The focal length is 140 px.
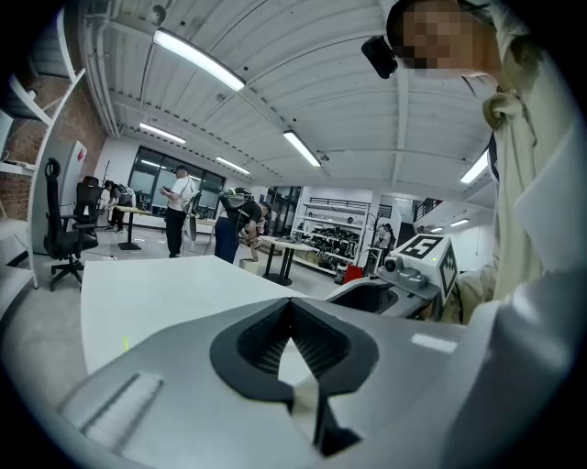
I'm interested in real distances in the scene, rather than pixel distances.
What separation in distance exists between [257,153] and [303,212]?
7.705 ft

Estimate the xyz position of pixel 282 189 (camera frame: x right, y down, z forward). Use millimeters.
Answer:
(-363, -1630, 5070)

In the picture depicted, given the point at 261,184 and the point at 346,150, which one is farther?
the point at 261,184

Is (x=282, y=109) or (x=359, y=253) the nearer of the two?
(x=282, y=109)

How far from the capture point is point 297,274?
132.62 inches

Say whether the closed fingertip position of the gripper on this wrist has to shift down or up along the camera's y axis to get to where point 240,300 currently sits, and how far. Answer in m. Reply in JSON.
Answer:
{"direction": "down", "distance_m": 0.160}

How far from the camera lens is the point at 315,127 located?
2.210 meters

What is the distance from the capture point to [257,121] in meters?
2.294

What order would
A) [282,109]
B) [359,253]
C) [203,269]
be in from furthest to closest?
[359,253], [282,109], [203,269]

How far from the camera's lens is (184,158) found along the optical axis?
157.59 inches

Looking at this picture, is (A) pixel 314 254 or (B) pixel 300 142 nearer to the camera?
(B) pixel 300 142

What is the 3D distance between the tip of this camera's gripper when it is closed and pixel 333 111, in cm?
260.0

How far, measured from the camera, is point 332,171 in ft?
12.767

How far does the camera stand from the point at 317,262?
396.5 centimetres

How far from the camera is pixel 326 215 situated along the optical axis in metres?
4.356

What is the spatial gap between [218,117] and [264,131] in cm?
105.3

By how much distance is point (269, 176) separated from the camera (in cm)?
496.7

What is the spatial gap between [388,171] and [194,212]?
428.3 cm

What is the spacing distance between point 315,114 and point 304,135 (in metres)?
0.673

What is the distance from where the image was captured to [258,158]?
4106 mm

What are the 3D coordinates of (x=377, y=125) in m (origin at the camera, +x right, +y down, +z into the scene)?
(1.376, -1.728, 1.680)

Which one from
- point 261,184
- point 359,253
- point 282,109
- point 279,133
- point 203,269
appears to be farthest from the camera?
point 261,184

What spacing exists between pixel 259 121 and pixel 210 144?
70.10 inches

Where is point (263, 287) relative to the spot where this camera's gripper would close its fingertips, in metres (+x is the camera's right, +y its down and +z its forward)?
(-0.118, 0.163, 0.407)

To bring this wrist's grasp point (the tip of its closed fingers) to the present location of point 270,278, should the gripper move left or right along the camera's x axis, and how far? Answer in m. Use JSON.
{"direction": "left", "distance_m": 0.430}

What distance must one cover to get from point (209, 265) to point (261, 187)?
488.4 cm

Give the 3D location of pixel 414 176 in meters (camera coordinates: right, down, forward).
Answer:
(3.064, -1.406, 2.660)
